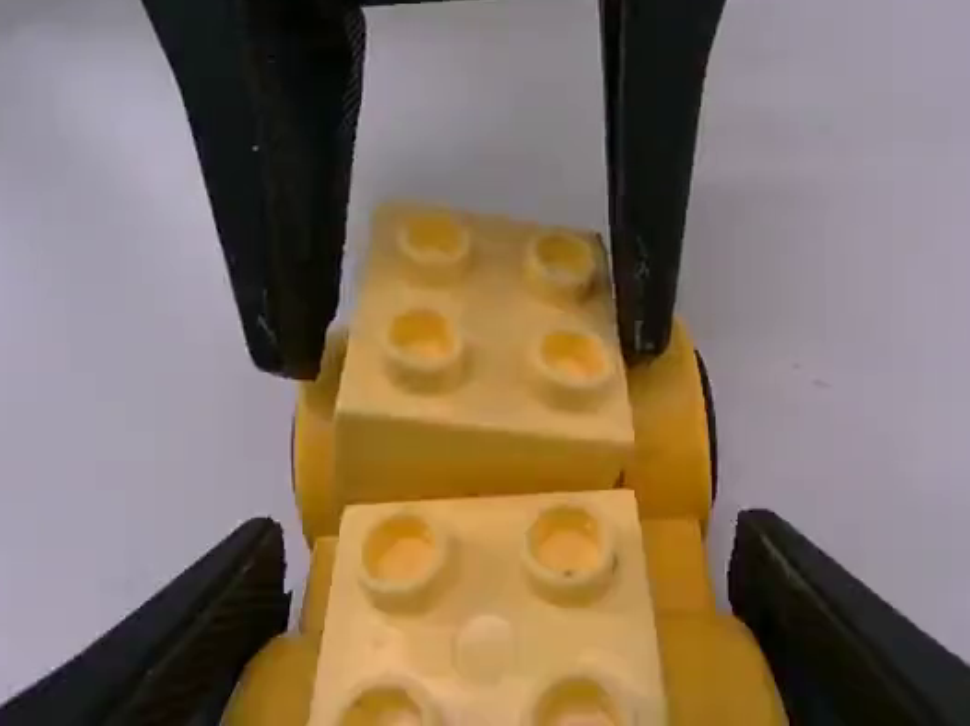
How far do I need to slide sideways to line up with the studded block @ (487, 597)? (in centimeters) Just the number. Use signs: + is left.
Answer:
0.3
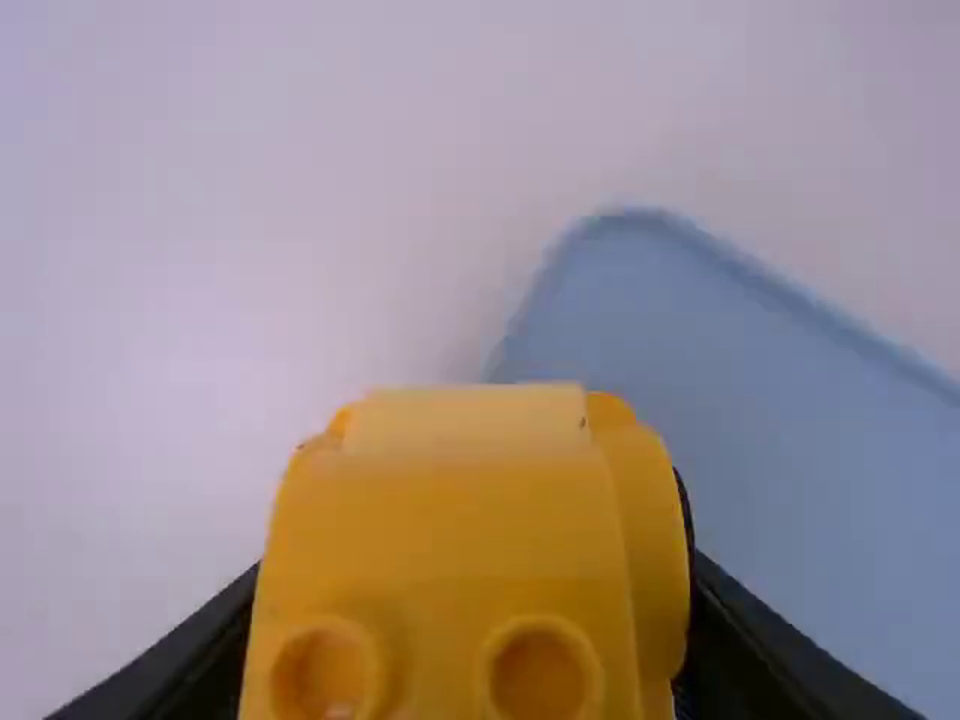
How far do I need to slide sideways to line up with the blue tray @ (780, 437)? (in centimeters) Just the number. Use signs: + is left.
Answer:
-10.3
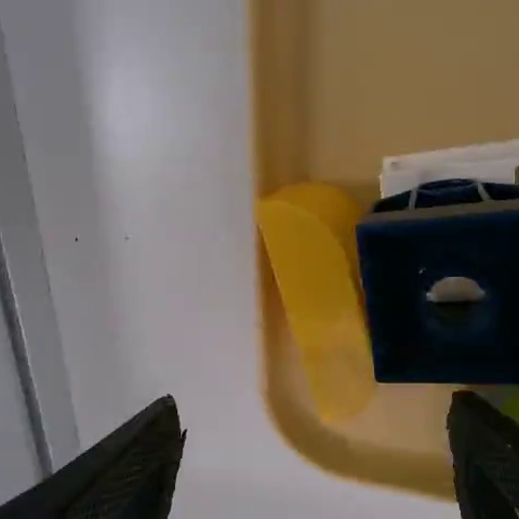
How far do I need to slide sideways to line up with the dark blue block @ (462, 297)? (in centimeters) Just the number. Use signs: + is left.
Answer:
-3.4
